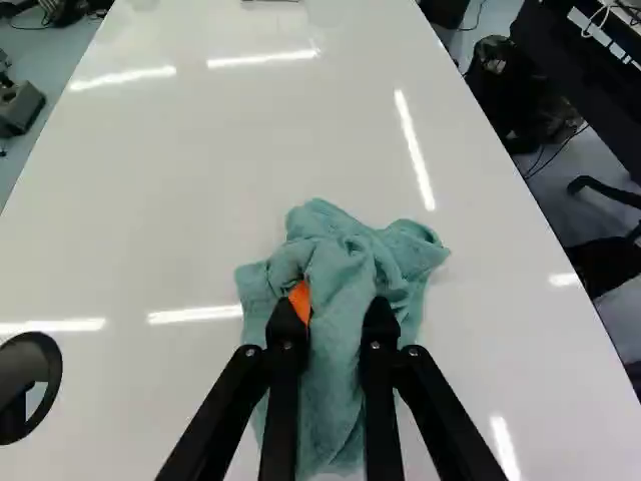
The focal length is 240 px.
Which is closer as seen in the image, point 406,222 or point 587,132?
point 406,222

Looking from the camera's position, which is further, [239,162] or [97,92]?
[97,92]

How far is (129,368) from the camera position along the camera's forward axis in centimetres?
19.4

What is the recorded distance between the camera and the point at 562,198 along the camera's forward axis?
1.158 m

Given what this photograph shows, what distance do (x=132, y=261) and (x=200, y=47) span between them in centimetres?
37.1

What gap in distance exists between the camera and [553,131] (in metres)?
1.225

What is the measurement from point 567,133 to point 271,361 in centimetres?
184.7

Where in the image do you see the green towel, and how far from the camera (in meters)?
(406, 258), 0.202 meters

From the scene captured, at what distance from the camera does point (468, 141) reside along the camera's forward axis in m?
0.287

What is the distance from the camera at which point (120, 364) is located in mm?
195

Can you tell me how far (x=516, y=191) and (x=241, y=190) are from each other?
0.299 metres

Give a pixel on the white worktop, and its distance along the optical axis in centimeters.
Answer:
(201, 234), 24.4 centimeters

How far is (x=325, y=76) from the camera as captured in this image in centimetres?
34.3

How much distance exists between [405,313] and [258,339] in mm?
119

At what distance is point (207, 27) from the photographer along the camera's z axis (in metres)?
0.408

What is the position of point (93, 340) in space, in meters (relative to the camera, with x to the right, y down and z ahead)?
(-0.205, 0.079, 0.204)

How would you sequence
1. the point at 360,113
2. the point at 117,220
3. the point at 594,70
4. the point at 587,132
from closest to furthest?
the point at 117,220 → the point at 360,113 → the point at 594,70 → the point at 587,132

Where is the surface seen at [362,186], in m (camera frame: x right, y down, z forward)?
(0.036, -0.069, 0.264)

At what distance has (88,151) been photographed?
0.294 m
